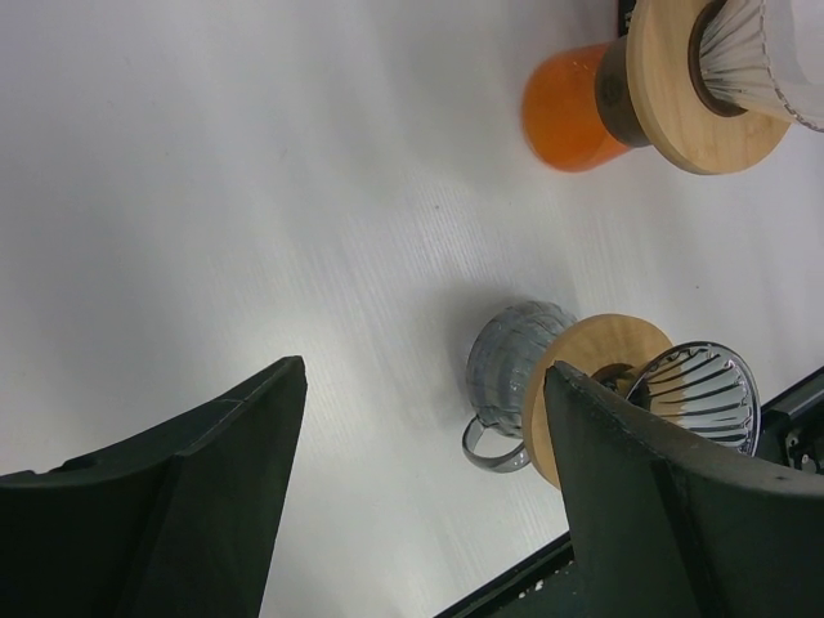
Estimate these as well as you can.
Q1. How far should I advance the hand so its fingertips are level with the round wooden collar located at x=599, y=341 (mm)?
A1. 100 millimetres.

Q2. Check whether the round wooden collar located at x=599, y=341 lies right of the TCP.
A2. Yes.

